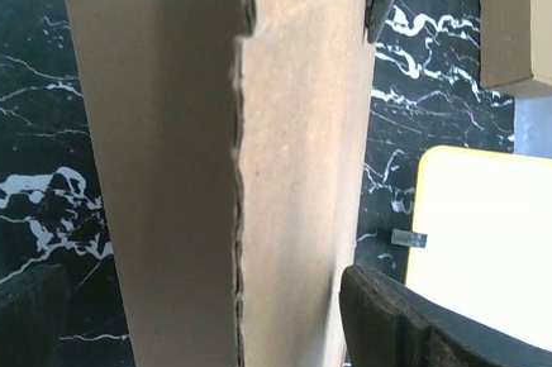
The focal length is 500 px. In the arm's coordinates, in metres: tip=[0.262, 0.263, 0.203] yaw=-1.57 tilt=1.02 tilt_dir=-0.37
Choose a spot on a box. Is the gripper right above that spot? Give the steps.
Box: at (184, 104)
Going straight down, the gripper lands at: (54, 253)
Gap right in the image ≈ -0.027 m (measured in the arm's xy plane; from this camera angle, the point appears right of the landing spot)
Gap up in the image ≈ 0.038 m
Image right, in the arm's axes = (cos(yaw), sin(yaw)) = (cos(-1.57), sin(-1.57)) = (0.001, -1.000)
Image up, in the arm's axes = (-sin(yaw), cos(yaw)) = (1.000, 0.001)
Move = gap right × image right + gap up × image up = -0.027 × (0.001, -1.000) + 0.038 × (1.000, 0.001) = (0.038, 0.027) m
Goal = tip + move = (0.262, 0.263) + (0.038, 0.027) = (0.300, 0.290) m
Distance to move = √(0.038² + 0.027²) = 0.047 m
Lined up (within 0.02 m)? 0.047 ≥ 0.02, so no
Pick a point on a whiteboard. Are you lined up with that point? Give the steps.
Whiteboard: at (524, 253)
Going straight down, the gripper lands at: (54, 253)
Gap right in the image ≈ 0.377 m
Gap up in the image ≈ -0.004 m
Image right, in the arm's axes = (cos(yaw), sin(yaw)) = (cos(-1.57), sin(-1.57)) = (0.001, -1.000)
Image up, in the arm's axes = (-sin(yaw), cos(yaw)) = (1.000, 0.001)
Move = gap right × image right + gap up × image up = 0.377 × (0.001, -1.000) + (-0.004) × (1.000, 0.001) = (-0.004, -0.377) m
Goal = tip + move = (0.262, 0.263) + (-0.004, -0.377) = (0.258, -0.114) m
Distance to move = √((-0.004)² + (-0.377)²) = 0.377 m
Lined up (within 0.02 m)? 0.377 ≥ 0.02, so no
